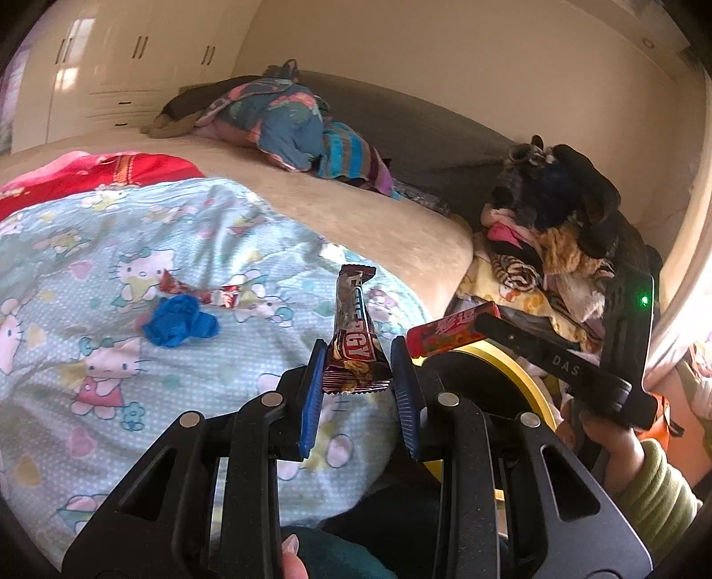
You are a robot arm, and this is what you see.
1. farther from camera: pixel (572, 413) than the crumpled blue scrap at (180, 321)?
no
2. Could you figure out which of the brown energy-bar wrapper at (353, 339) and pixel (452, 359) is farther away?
I'd go with pixel (452, 359).
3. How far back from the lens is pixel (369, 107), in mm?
Close to 1549 millimetres.
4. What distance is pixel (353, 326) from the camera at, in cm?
The depth is 12.8 centimetres.
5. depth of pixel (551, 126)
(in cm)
Looks like 123.7 centimetres.
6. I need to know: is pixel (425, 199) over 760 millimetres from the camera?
yes
